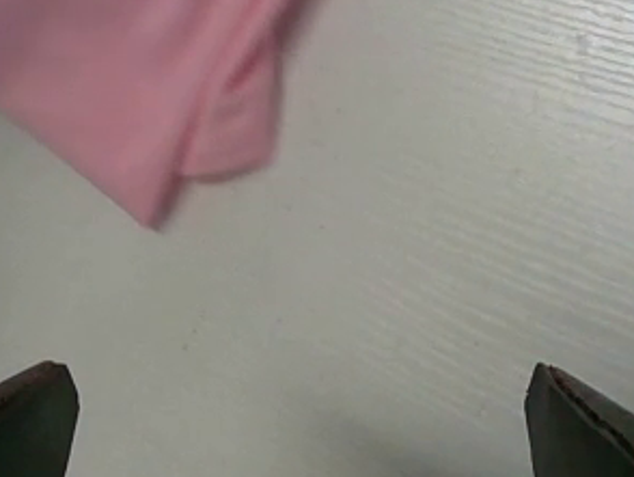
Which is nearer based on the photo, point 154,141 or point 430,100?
point 430,100

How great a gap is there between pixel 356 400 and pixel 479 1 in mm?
133

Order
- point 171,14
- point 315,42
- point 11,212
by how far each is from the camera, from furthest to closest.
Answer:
point 11,212, point 171,14, point 315,42

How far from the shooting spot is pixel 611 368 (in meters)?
0.243

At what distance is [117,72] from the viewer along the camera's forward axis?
32.6 centimetres

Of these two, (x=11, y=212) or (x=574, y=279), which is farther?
(x=11, y=212)

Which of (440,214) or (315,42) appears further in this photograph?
(315,42)

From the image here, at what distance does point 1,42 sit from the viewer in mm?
347

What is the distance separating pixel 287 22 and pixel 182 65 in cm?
4.5

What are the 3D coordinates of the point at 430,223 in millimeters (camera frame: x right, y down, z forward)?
(36, -5, 269)

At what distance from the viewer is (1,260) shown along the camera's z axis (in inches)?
14.00

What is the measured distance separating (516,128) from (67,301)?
189mm

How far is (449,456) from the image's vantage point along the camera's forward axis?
0.873 ft

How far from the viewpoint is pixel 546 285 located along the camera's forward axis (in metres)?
0.252

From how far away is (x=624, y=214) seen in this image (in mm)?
241

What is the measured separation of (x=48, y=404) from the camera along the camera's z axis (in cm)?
13.5

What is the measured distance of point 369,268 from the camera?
279 mm

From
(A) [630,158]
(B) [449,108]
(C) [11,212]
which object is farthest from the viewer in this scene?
(C) [11,212]

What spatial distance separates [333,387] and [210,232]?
7.2 cm

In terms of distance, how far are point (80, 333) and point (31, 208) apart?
5.6cm

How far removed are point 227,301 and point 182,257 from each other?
0.025 m

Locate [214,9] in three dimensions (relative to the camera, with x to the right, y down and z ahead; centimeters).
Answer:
(-3.6, -8.0, 30.5)

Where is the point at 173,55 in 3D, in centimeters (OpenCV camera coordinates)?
(-5.2, -6.6, 31.4)
